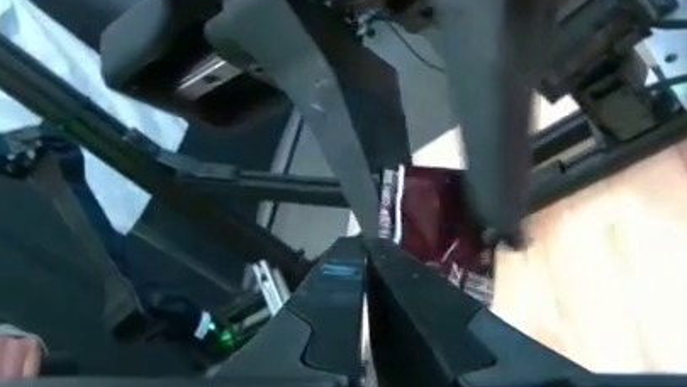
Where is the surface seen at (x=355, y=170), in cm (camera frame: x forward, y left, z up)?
(13.1, -0.3, 0.6)

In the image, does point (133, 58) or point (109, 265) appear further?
point (109, 265)

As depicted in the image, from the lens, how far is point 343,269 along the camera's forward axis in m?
0.089

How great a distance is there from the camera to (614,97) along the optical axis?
41.8cm

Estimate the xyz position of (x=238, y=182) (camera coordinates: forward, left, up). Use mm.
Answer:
(516, 99, 11)

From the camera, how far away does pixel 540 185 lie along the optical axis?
1.581 feet

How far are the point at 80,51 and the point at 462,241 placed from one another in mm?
3195

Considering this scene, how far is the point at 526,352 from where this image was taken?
0.065m

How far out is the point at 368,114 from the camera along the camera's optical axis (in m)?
0.143

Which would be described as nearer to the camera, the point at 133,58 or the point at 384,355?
the point at 384,355

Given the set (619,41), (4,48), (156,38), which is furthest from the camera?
(4,48)

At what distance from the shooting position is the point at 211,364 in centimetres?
77.2

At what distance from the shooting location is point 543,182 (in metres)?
0.480

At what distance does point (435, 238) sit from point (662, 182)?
0.365 meters

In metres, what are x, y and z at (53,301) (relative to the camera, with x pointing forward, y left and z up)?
(2.151, 1.150, -0.426)

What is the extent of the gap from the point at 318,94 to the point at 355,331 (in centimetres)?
8.0

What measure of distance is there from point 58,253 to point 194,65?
2.362 metres

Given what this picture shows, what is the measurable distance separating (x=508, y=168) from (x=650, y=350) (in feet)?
0.992

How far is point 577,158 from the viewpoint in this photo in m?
0.472

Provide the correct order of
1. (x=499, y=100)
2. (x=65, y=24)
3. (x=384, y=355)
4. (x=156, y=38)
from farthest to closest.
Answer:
(x=65, y=24) > (x=156, y=38) > (x=499, y=100) > (x=384, y=355)

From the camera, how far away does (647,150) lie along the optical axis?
1.432ft

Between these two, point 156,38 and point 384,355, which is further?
point 156,38
